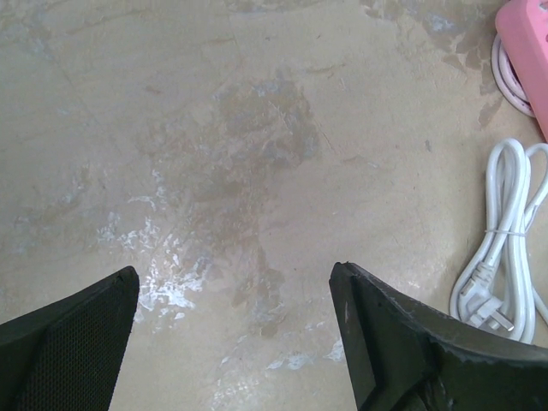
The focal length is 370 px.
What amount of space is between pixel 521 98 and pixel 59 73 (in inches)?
15.32

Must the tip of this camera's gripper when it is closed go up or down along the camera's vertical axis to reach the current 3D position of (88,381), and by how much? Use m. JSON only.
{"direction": "down", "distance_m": 0.024}

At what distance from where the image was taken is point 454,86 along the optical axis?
32.9cm

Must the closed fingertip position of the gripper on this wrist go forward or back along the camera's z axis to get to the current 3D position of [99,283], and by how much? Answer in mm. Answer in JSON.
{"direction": "back", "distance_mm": 31}

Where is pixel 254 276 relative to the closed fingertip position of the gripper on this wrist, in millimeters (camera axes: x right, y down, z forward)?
(-3, 33, 159)

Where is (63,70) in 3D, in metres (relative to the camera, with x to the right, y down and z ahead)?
(-0.169, -0.108, 0.288)

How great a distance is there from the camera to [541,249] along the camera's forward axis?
0.339 m

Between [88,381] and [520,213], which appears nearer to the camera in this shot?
[88,381]

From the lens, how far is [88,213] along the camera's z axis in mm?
290

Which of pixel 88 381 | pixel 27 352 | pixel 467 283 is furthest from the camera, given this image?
pixel 467 283

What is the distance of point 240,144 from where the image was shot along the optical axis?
12.02 inches

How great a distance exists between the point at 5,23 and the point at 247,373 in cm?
34.4

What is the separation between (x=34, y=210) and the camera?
0.934 feet

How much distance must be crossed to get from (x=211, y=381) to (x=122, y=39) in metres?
0.290

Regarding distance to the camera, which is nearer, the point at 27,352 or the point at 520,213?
the point at 27,352

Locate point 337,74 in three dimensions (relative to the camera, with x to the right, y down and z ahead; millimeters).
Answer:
(54, -112, 316)

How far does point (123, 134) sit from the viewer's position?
0.294 meters

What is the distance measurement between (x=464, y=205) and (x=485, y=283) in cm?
6.8

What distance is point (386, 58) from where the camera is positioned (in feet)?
1.054

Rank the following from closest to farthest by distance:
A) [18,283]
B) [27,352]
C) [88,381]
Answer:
[27,352]
[88,381]
[18,283]

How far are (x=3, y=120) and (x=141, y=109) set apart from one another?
10.8 cm

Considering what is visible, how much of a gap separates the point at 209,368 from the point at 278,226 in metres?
0.131

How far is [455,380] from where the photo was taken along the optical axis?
68 mm

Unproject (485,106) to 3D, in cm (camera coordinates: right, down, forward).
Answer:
(18.8, -8.8, 33.2)

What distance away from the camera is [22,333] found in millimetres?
79

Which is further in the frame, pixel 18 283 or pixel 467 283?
pixel 467 283

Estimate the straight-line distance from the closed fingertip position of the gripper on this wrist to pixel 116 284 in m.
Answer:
0.048
